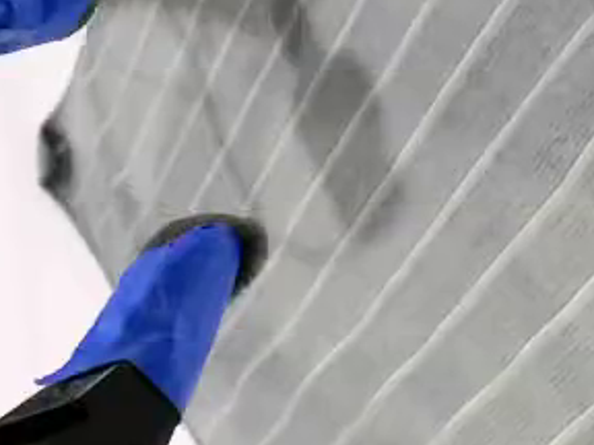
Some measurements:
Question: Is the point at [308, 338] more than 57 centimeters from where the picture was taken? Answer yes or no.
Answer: no

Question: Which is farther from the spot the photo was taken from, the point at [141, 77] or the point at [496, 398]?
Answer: point at [141, 77]

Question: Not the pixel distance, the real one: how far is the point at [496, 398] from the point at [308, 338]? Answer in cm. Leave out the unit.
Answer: 9.2

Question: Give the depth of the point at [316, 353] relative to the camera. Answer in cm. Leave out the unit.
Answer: 37.8

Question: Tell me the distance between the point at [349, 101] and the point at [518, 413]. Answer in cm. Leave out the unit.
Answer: 12.3

